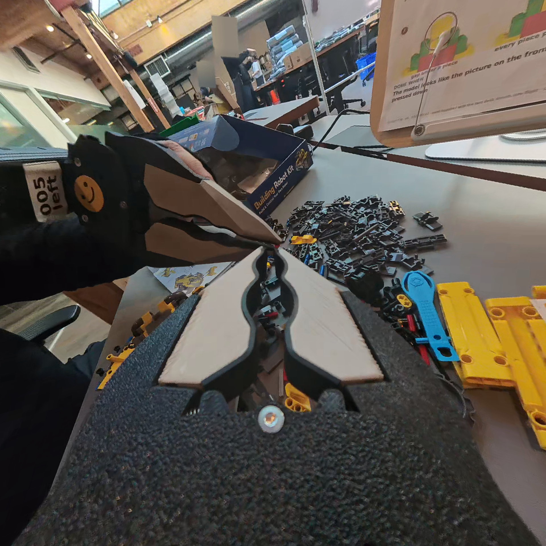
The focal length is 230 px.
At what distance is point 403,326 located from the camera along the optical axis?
0.191 metres

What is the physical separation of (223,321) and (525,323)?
7.69 inches

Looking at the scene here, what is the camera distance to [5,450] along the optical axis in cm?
29.2

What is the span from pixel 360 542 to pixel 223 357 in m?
0.047

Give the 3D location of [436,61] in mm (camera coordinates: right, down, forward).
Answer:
(185, -240, 259)

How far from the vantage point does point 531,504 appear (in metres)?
0.111

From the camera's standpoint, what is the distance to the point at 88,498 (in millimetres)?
41

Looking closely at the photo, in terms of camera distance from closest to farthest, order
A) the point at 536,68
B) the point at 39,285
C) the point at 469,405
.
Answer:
the point at 469,405 → the point at 536,68 → the point at 39,285

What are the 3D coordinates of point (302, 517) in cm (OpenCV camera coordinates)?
(0.5, 4.1, 3.9)

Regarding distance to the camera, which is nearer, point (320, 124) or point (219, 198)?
point (219, 198)

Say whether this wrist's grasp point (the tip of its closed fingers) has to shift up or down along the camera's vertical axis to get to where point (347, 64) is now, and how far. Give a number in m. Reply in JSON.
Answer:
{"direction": "up", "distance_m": 2.633}

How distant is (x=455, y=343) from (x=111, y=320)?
130.0 cm

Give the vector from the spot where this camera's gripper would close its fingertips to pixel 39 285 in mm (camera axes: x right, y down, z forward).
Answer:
(-349, 32, 190)

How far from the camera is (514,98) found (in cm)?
22.1

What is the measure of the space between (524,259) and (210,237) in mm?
260

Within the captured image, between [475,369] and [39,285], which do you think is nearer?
[475,369]

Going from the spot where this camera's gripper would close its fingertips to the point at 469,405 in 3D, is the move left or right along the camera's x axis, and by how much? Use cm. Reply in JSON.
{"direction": "right", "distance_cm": 11.8}

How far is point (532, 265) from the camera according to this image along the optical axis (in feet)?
0.620

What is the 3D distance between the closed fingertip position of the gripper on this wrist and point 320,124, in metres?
0.844

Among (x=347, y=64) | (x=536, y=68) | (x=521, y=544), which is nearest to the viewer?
(x=521, y=544)

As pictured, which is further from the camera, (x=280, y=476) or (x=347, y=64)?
(x=347, y=64)

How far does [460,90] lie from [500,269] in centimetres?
20.3

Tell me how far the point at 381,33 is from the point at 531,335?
373mm

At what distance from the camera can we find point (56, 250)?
317mm

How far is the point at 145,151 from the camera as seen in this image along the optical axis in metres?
0.148

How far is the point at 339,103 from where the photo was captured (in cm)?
290.2

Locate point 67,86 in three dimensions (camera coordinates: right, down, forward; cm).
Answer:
(-416.3, -377.7, 464.2)
